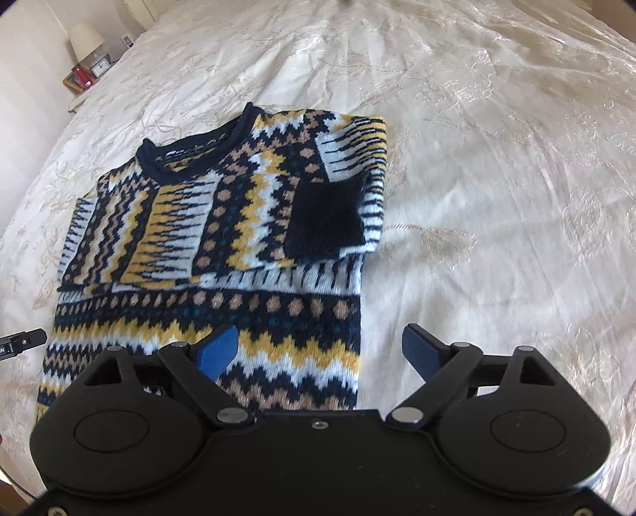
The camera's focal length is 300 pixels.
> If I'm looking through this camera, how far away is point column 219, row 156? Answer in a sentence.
Point column 219, row 156 is at a depth of 31.4 centimetres.
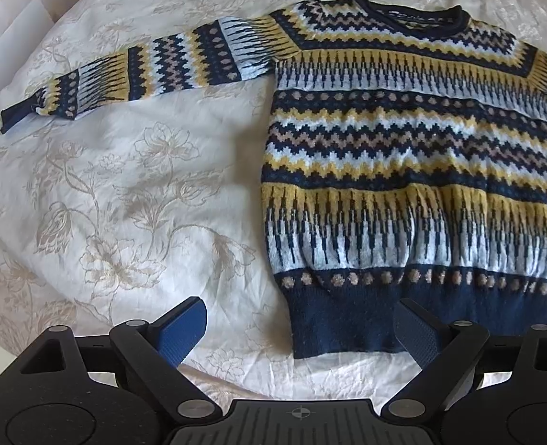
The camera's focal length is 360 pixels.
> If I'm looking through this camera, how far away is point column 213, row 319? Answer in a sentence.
Point column 213, row 319 is at a depth of 34.6 centimetres.
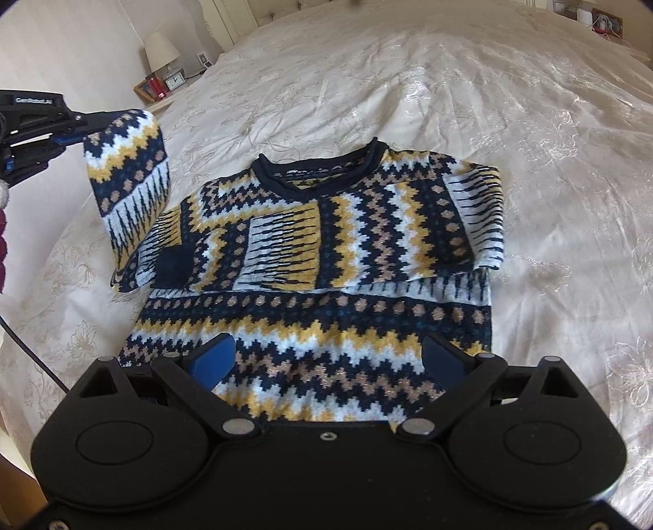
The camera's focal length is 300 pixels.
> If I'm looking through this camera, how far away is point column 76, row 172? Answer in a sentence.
Point column 76, row 172 is at a depth of 112.8 centimetres.
